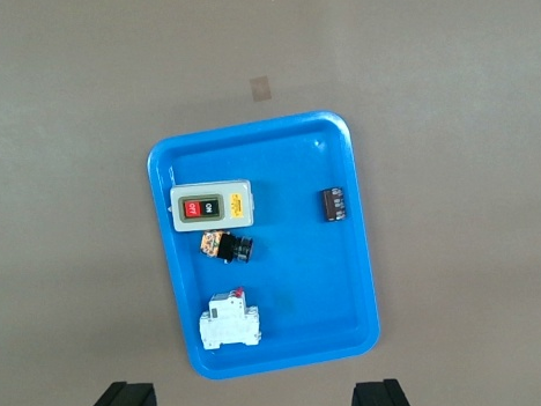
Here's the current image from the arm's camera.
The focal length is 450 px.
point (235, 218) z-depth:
56.7 centimeters
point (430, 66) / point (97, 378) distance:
63.7 centimeters
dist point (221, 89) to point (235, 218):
17.3 centimeters
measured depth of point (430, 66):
59.8 centimeters
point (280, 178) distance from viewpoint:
61.2 centimeters
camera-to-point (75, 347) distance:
63.5 centimeters
